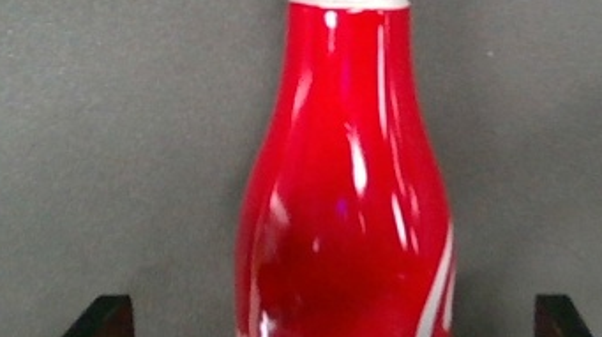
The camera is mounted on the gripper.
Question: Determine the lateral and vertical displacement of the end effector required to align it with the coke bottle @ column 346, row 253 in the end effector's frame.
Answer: right 0.5 centimetres, then up 1.9 centimetres

